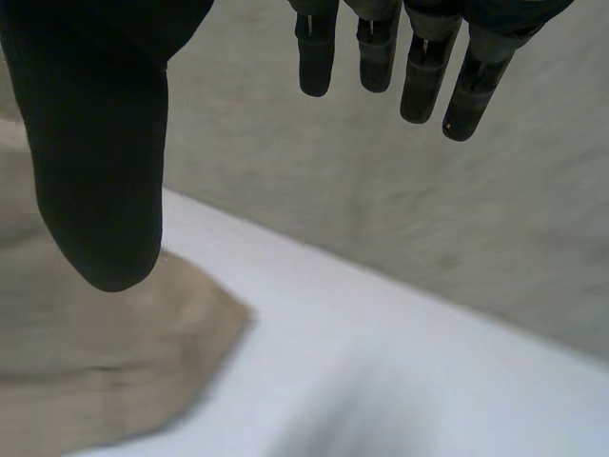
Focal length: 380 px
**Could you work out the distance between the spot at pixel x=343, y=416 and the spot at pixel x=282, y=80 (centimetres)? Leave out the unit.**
59.2

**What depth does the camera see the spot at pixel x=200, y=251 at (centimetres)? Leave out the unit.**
63.8

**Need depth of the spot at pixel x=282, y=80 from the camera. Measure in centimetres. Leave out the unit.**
72.2

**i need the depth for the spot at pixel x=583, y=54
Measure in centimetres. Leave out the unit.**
50.3

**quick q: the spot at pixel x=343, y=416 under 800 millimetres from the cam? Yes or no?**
yes

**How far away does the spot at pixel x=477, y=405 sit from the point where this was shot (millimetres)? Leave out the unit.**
411

